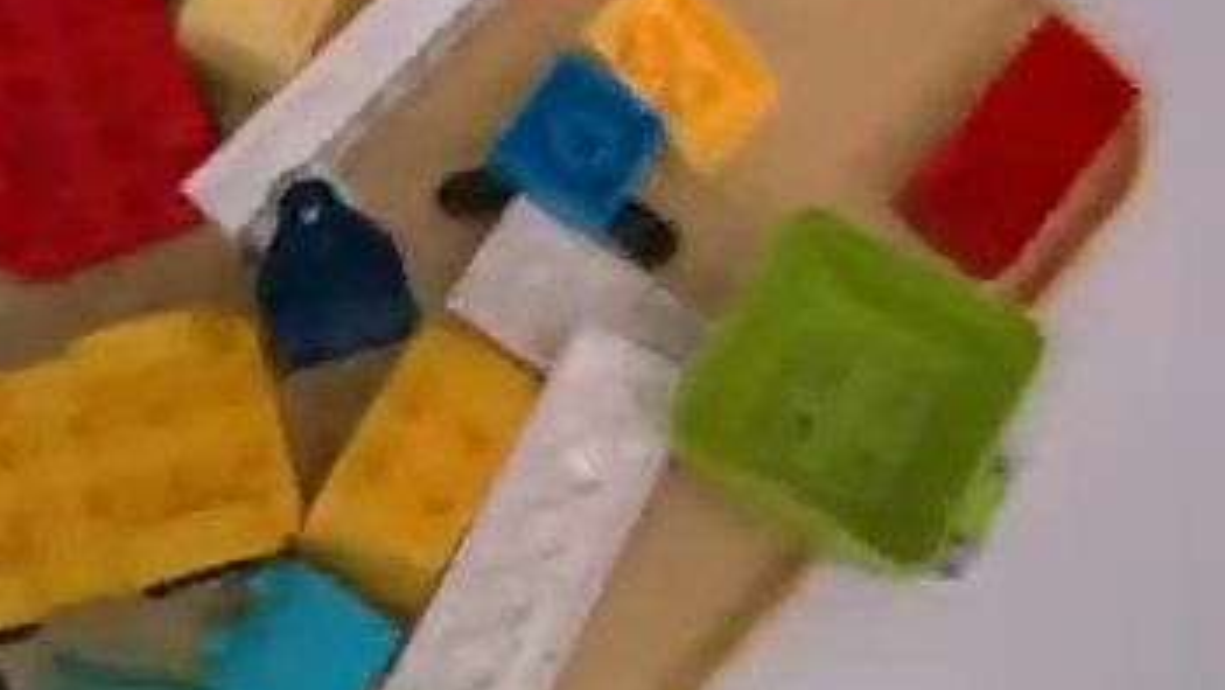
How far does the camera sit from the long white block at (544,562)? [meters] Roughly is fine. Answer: 0.31 meters
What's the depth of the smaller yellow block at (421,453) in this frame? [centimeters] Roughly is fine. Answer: 31 centimeters
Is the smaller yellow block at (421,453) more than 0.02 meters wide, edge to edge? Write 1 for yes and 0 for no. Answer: 1
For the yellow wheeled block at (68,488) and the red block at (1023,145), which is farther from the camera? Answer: the red block
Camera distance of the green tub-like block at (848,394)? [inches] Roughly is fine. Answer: 12 inches
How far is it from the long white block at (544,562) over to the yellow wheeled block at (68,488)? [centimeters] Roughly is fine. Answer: 10 centimeters
